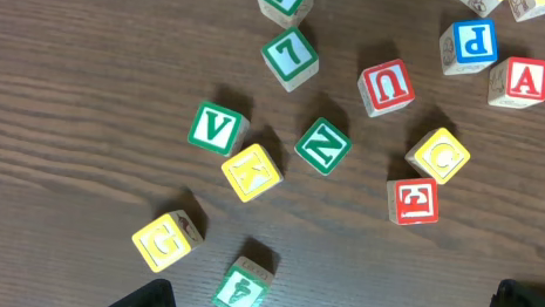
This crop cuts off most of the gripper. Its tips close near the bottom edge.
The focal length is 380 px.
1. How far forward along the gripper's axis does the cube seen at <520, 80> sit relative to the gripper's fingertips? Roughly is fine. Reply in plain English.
The gripper's remaining advance to be level with the cube seen at <520, 80> is 20 centimeters.
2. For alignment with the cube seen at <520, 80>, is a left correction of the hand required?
no
